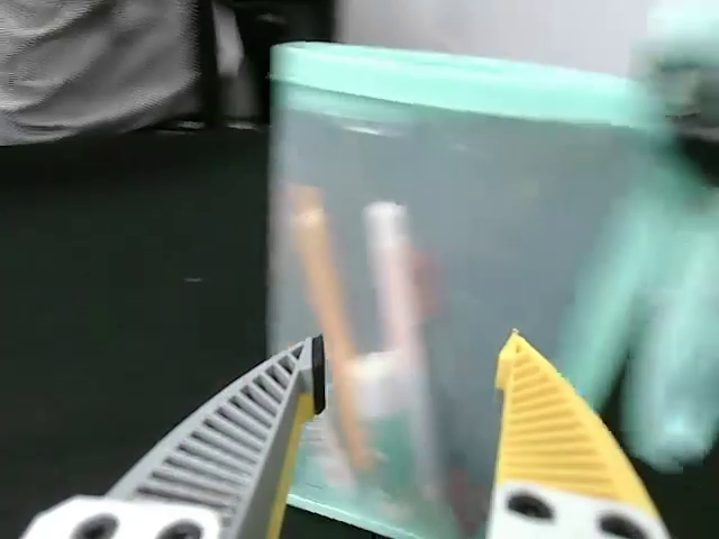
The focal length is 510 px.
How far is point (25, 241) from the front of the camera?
1.183 ft

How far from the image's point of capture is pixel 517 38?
3.935 ft

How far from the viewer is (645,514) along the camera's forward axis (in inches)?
2.89

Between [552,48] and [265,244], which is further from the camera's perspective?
[552,48]

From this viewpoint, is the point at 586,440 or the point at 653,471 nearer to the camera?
the point at 586,440

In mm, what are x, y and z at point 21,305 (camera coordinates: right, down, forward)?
(-207, 27, 326)

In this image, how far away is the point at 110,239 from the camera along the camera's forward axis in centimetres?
36.7

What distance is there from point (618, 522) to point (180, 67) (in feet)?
2.085

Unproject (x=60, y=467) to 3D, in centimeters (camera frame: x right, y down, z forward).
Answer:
(-14.8, 10.5, 26.4)

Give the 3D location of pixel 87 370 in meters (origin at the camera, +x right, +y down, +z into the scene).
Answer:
(-0.152, 0.062, 0.300)

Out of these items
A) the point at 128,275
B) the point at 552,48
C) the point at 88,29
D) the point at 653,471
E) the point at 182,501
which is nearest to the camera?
the point at 182,501

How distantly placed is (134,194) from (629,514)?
0.395m

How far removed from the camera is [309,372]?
0.382 feet

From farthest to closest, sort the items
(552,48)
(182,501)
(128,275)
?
(552,48) > (128,275) > (182,501)

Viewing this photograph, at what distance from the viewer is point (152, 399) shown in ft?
0.954

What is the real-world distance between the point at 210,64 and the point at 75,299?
36.4 centimetres

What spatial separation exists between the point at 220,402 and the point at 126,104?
2.002ft

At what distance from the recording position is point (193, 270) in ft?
1.161

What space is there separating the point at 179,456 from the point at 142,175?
1.204ft

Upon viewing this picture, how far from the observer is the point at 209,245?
1.211ft

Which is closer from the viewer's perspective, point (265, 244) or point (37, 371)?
point (37, 371)

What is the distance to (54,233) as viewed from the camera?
1.207 ft

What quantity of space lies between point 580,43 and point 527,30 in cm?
18.8
